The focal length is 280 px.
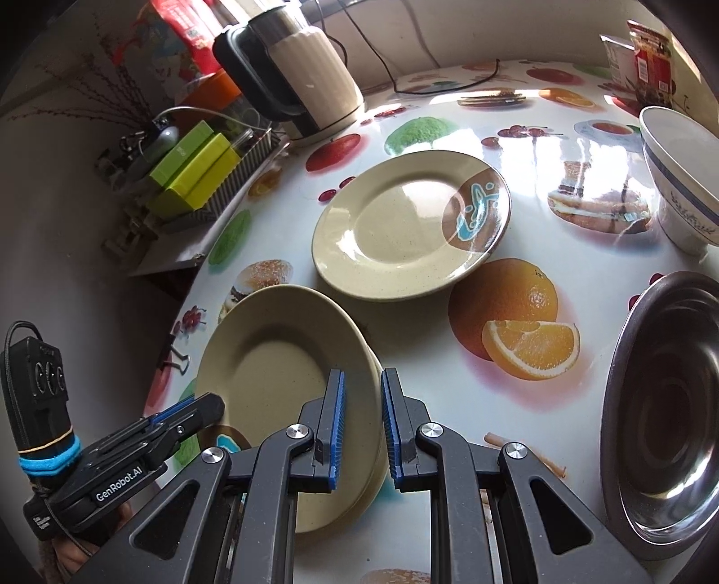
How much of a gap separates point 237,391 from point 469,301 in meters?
0.16

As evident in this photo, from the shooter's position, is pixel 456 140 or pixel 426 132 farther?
pixel 426 132

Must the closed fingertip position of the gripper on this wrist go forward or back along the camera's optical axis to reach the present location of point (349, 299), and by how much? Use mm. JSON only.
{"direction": "forward", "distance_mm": 59}

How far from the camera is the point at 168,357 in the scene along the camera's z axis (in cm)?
28.0

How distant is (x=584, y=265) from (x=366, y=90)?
1.750 ft

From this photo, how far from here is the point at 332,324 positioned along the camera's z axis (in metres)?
0.14

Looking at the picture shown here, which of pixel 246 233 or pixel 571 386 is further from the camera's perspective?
pixel 246 233

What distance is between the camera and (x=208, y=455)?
0.06 meters

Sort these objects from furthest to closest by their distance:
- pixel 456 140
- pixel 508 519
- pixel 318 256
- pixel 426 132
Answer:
pixel 426 132
pixel 456 140
pixel 318 256
pixel 508 519

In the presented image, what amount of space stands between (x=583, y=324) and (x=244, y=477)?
0.533 ft

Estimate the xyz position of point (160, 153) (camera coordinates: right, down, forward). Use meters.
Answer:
(-0.378, -0.289, 0.365)

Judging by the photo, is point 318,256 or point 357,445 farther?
point 318,256

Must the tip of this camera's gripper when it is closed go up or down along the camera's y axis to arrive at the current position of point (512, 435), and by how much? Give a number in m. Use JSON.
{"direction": "down", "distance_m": 0.025}

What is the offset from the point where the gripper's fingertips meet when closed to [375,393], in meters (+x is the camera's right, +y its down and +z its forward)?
(0.006, 0.001, -0.017)

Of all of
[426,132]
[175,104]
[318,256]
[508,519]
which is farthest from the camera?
[175,104]

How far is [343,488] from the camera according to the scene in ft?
0.33

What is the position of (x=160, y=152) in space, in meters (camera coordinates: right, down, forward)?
(-0.377, -0.291, 0.361)

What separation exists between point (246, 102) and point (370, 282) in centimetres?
56.1

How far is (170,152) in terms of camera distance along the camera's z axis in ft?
1.16

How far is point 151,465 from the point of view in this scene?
0.09 m

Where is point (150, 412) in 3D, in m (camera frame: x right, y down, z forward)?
(-0.260, 0.133, 0.252)

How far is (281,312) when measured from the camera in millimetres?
159

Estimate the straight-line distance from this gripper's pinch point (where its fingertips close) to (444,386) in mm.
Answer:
43

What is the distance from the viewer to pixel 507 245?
0.501 ft

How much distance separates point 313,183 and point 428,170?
0.15m

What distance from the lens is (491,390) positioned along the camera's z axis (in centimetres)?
12.1

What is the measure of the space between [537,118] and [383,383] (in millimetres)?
302
